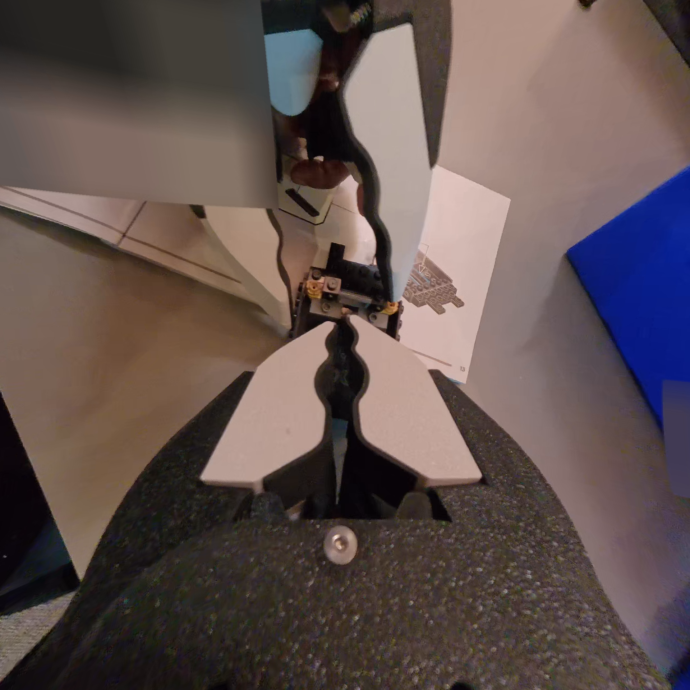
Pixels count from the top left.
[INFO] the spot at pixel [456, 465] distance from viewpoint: 6.6 cm
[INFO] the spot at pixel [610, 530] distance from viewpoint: 16.5 cm
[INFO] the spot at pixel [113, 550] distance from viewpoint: 5.3 cm
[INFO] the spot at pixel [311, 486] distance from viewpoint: 7.3 cm
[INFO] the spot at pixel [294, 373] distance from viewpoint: 9.5 cm
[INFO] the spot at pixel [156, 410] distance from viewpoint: 13.3 cm
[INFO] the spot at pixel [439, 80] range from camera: 9.8 cm
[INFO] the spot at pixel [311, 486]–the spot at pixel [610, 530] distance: 19.7 cm
